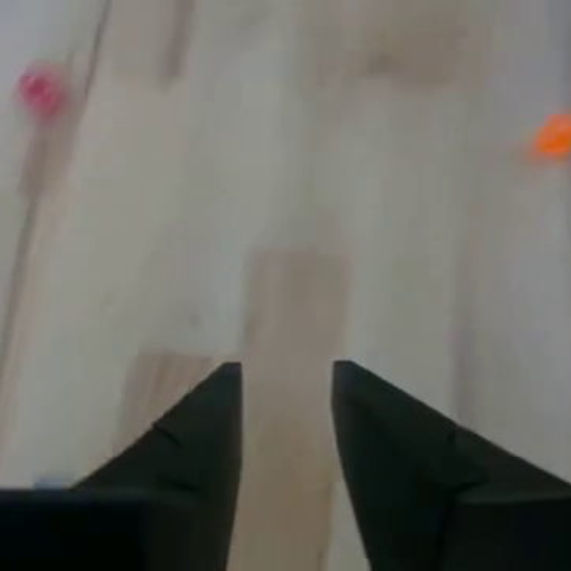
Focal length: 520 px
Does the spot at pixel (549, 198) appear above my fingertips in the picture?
Yes
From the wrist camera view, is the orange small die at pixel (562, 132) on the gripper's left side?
No
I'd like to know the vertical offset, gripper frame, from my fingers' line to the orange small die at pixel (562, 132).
Up by 0.045 m
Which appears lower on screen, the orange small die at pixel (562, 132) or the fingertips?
The fingertips
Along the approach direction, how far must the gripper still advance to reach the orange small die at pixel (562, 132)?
0.129 m
